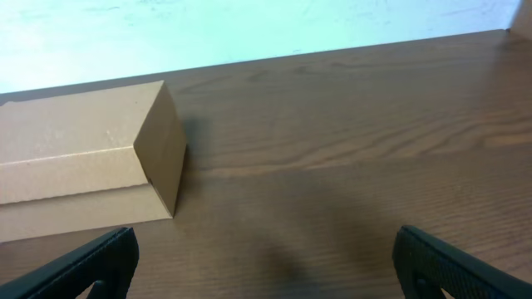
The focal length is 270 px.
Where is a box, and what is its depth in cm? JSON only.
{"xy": [93, 144], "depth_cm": 23.3}
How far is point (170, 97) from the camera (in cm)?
34.2
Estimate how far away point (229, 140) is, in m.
0.39
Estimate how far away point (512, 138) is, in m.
0.33
